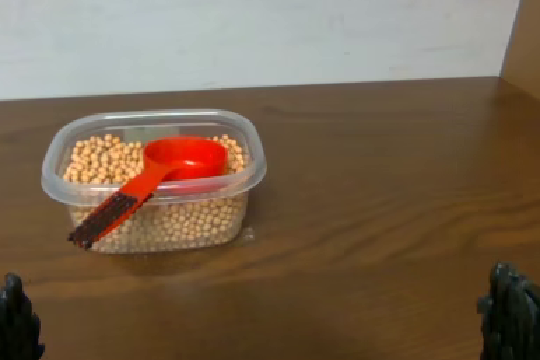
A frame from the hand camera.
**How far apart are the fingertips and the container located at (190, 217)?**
My estimate: 23.2 centimetres.

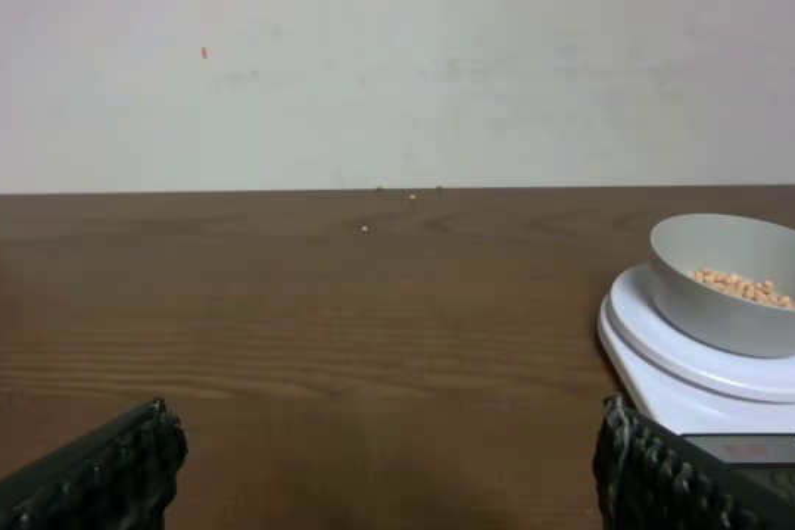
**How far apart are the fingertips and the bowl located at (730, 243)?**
My estimate: 35.8 centimetres.

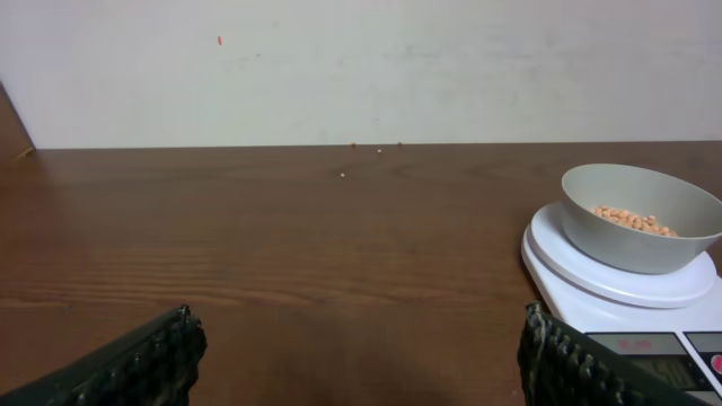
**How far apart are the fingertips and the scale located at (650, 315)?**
My estimate: 28.1 centimetres.

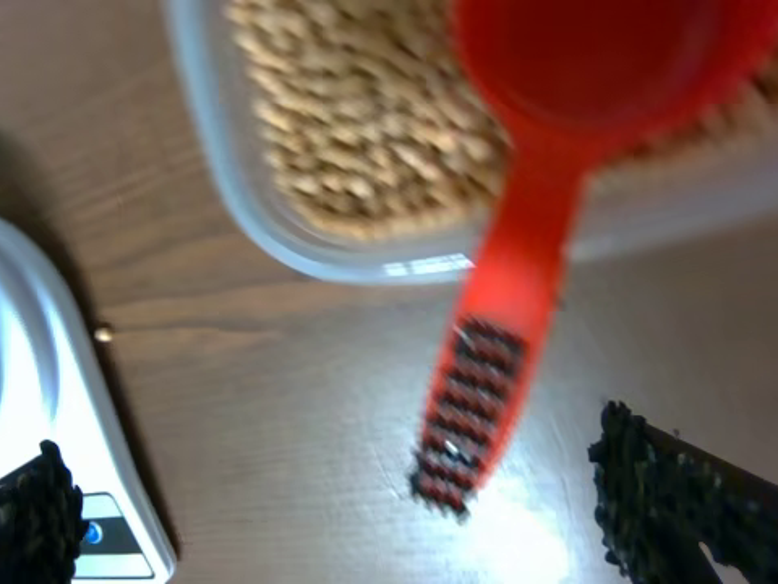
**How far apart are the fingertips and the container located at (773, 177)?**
My estimate: 11.3 centimetres.

